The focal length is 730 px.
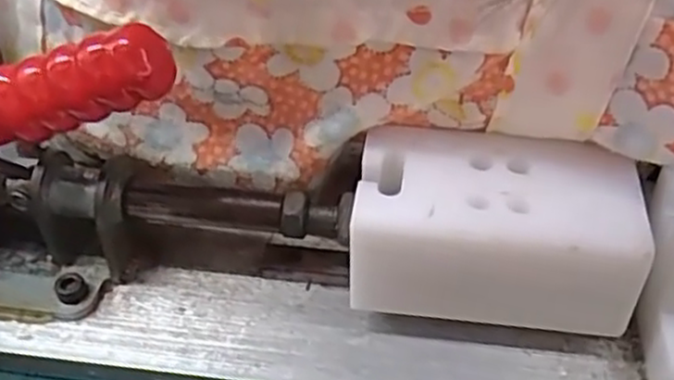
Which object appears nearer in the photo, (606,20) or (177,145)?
(606,20)

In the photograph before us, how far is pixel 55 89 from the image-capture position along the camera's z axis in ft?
0.598

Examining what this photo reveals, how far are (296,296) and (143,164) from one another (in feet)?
0.203

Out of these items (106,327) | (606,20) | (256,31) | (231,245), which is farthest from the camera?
(231,245)

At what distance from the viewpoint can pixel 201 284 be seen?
0.721 feet

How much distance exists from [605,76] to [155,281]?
0.139 meters

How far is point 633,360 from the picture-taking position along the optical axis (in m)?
0.198

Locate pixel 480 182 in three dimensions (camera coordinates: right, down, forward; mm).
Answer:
(37, -2, 190)

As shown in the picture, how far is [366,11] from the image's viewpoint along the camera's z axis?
0.177 metres

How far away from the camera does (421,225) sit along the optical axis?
17.9 centimetres

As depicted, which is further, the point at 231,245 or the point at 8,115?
the point at 231,245

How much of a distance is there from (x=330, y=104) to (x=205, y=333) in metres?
0.074

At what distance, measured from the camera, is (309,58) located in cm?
19.4

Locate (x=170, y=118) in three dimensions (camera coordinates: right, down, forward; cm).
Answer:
(-4.9, -2.1, 21.5)

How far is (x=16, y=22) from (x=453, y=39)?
0.139 m

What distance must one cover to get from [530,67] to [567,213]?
0.038 meters

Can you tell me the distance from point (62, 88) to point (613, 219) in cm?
14.1

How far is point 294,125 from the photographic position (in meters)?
0.207

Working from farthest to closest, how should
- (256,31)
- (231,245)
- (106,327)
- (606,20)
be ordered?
(231,245)
(106,327)
(256,31)
(606,20)

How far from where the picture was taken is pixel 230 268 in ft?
0.738

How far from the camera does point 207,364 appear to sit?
0.655ft

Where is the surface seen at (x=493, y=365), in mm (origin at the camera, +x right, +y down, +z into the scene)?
(43, 48, 197)

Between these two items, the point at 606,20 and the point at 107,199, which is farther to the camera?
the point at 107,199
